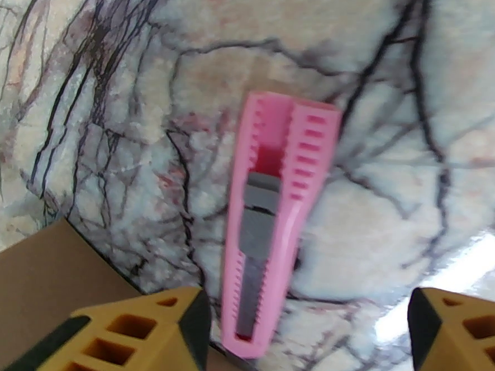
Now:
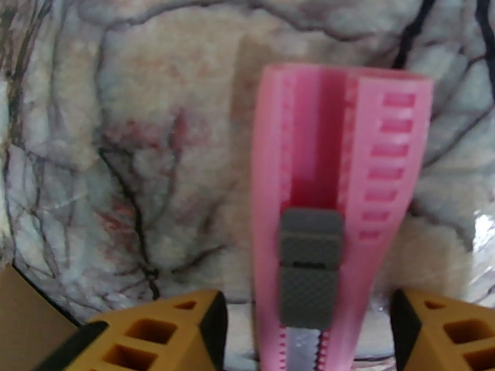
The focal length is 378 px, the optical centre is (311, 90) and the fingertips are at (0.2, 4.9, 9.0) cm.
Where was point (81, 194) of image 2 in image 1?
[146, 160]
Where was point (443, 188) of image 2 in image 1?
[385, 172]
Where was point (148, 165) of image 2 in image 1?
[200, 142]
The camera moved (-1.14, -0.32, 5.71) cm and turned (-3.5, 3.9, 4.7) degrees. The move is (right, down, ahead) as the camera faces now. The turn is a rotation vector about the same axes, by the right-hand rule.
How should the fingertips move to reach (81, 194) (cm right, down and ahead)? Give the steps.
Same point in image 1: (146, 160)
Lens distortion: too large to triangulate
Estimated depth ≈ 9.8 cm
Right of the camera ≈ -7.2 cm
Down from the camera ≈ 3.3 cm
From the fingertips = (right, down, depth) − fingertips = (-7.2, 3.3, 9.8) − (0.2, 4.9, 9.0) = (-7.4, -1.6, 0.8) cm
Is that point where the fingertips would close? no
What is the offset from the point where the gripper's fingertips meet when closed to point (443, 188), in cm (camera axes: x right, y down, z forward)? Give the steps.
Same point in image 1: (385, 172)
Lens distortion: small
Corrected for the turn = (385, 172) rotated by (3.5, -3.9, -4.7) degrees = (363, 142)
Disparity in x = 363 − 443 = -80 px
Pixels from centre = 363 − 311 = 52 px
Depth = (focal length × move right − pixels from centre × move ahead) ÷ disparity = (378 × (-1.14) − 52 × 5.71) ÷ (-80) = (-430.92 − 296.92) ÷ (-80) = -727.84 ÷ (-80) = 9.1 cm
Right of the camera ≈ 3.4 cm
Down from the camera ≈ 2.5 cm
From the fingertips = (right, down, depth) − fingertips = (3.4, 2.5, 9.1) − (0.2, 4.9, 9.0) = (3.2, -2.4, 0.1) cm
Is that point where the fingertips would close? no
